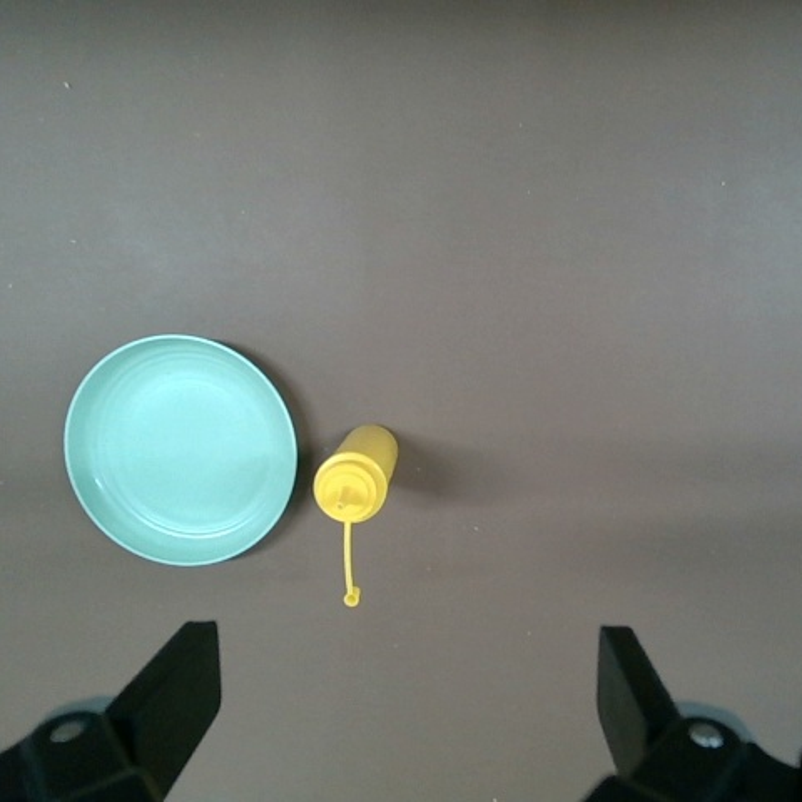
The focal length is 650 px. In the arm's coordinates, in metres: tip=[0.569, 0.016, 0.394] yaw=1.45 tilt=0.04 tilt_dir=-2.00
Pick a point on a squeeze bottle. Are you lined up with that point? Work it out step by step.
Squeeze bottle: at (356, 475)
Going straight down, the gripper lands at: (455, 425)
Error right in the picture ≈ -0.059 m
Error up in the picture ≈ -0.011 m
Picture right, in the arm's axes = (cos(yaw), sin(yaw)) = (cos(1.45), sin(1.45)) = (0.121, 0.993)
Picture up, in the arm's axes = (-sin(yaw), cos(yaw)) = (-0.993, 0.121)
Move = error right × picture right + error up × picture up = -0.059 × (0.121, 0.993) + (-0.011) × (-0.993, 0.121) = (0.004, -0.060) m
Target = tip + move = (0.569, 0.016) + (0.004, -0.060) = (0.573, -0.044) m
Distance to move = √(0.004² + (-0.060)²) = 0.060 m
Lined up (within 0.02 m)? 0.060 ≥ 0.02, so no
